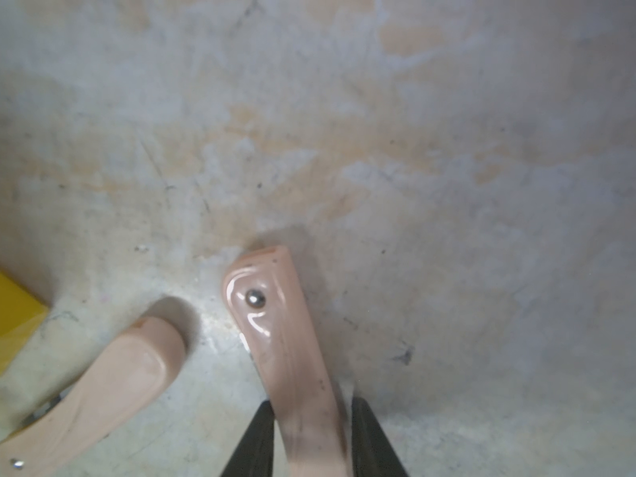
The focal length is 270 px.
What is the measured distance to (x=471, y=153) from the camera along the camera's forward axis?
0.072 meters

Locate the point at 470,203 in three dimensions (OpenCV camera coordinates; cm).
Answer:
(4.2, -0.9, 7.5)

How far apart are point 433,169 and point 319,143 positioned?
0.103 ft

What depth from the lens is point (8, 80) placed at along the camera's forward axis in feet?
0.240

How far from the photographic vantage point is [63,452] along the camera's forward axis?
3.85 inches

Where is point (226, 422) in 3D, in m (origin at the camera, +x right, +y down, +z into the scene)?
(-0.036, 0.067, 0.101)

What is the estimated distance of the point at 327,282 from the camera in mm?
83

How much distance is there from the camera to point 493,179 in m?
0.073

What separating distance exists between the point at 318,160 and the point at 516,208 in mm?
56

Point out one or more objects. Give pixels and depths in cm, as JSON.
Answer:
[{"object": "pink knife", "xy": [281, 343], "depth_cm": 7.8}]

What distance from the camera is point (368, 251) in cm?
8.0

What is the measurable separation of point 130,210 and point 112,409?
0.216 ft

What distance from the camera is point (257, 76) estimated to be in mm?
70

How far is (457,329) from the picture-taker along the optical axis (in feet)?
0.280

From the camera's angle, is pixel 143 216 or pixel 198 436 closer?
pixel 143 216

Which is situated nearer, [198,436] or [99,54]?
[99,54]

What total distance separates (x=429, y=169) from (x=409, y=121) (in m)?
0.013
